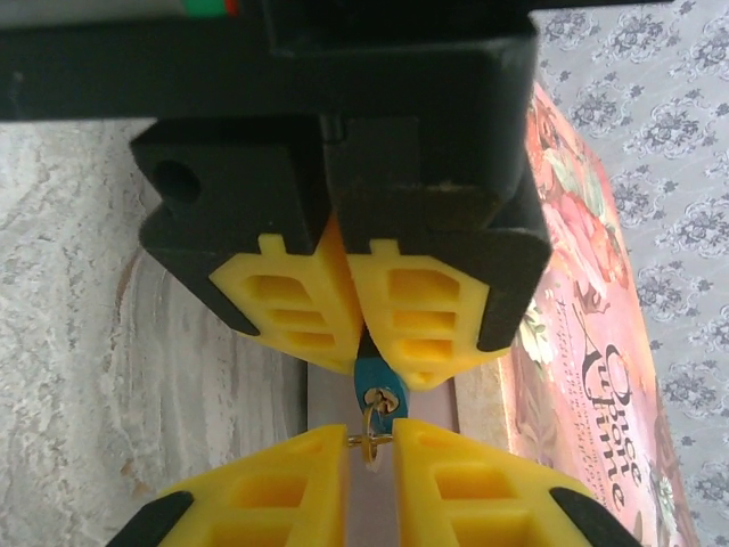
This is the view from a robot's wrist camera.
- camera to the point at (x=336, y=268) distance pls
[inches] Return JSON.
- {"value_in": 2.7}
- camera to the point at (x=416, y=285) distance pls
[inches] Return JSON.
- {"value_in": 2.5}
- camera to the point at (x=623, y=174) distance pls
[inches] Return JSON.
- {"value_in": 20.7}
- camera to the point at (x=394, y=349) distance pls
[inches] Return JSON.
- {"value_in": 3.3}
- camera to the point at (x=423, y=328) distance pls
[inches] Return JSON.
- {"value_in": 3.0}
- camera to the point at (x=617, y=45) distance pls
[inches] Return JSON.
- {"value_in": 20.2}
